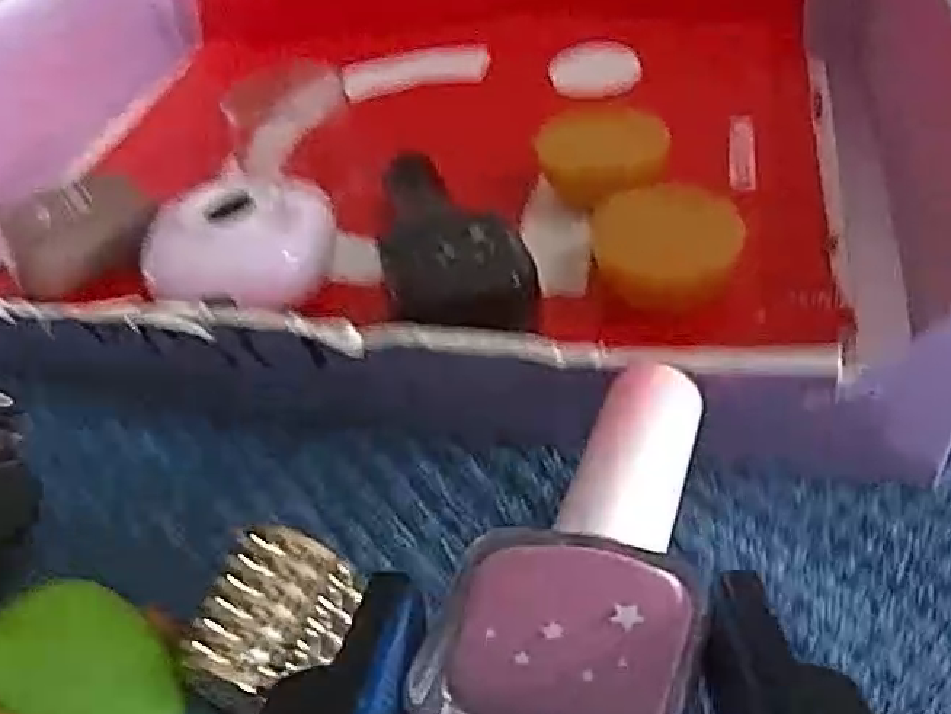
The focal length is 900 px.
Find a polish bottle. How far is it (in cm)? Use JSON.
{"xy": [569, 671], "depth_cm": 10.5}
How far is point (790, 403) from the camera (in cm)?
15.8
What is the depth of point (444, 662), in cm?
10.7
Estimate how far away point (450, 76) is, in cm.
31.9
